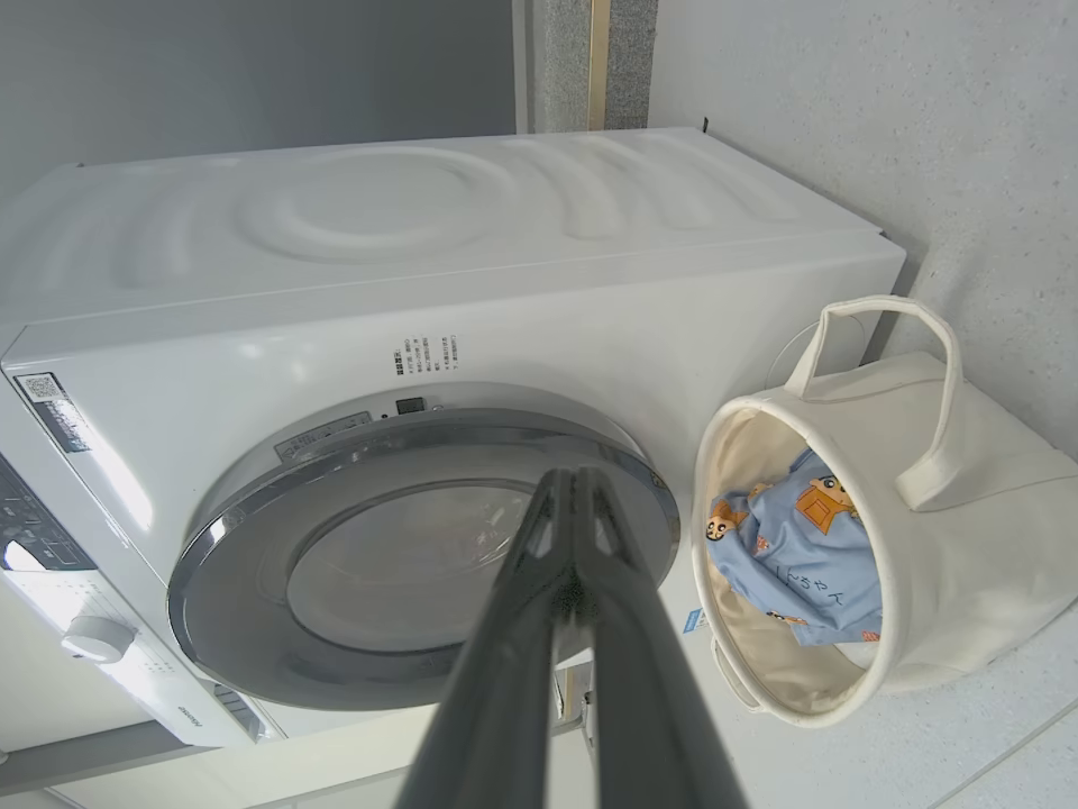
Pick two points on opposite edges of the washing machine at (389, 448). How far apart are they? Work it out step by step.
True size ≈ 68.7 cm
Endpoints: (367, 145), (408, 707)
Apparent size = √((408 - 367)² + (707 - 145)²) = 563 px
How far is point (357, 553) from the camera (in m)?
0.577
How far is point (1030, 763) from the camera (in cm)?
50.8
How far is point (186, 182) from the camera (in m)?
0.574
